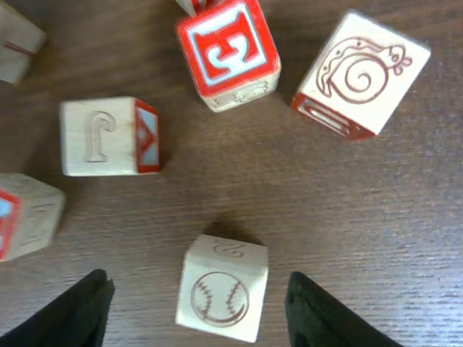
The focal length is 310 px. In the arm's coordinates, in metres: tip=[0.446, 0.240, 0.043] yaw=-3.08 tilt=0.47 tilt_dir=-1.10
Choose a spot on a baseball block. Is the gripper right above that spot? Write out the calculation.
Baseball block: at (223, 285)
Where the gripper would land: (207, 266)
Error right in the image ≈ 0.006 m
Error up in the image ≈ -0.006 m
Image right, in the arm's axes = (cos(yaw), sin(yaw)) = (cos(-3.08), sin(-3.08)) = (-0.998, -0.062)
Image up, in the arm's axes = (-sin(yaw), cos(yaw)) = (0.062, -0.998)
Move = error right * image right + error up * image up = 0.006 * (-0.998, -0.062) + (-0.006) * (0.062, -0.998) = (-0.006, 0.006) m
Target = tip + move = (0.446, 0.240) + (-0.006, 0.006) = (0.440, 0.246) m
Length of the move = sqrt((-0.006)^2 + 0.006^2) = 0.008 m
Lined up (within 0.02 m)? 0.008 < 0.02, so yes
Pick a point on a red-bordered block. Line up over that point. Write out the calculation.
Red-bordered block: at (225, 37)
Where the gripper would land: (207, 266)
Error right in the image ≈ 0.006 m
Error up in the image ≈ 0.084 m
Image right, in the arm's axes = (cos(yaw), sin(yaw)) = (cos(-3.08), sin(-3.08)) = (-0.998, -0.062)
Image up, in the arm's axes = (-sin(yaw), cos(yaw)) = (0.062, -0.998)
Move = error right * image right + error up * image up = 0.006 * (-0.998, -0.062) + 0.084 * (0.062, -0.998) = (-0.001, -0.084) m
Target = tip + move = (0.446, 0.240) + (-0.001, -0.084) = (0.445, 0.156) m
Length of the move = sqrt((-0.001)^2 + (-0.084)^2) = 0.084 m
Lined up to begin with (within 0.02 m)? 0.084 >= 0.02, so no
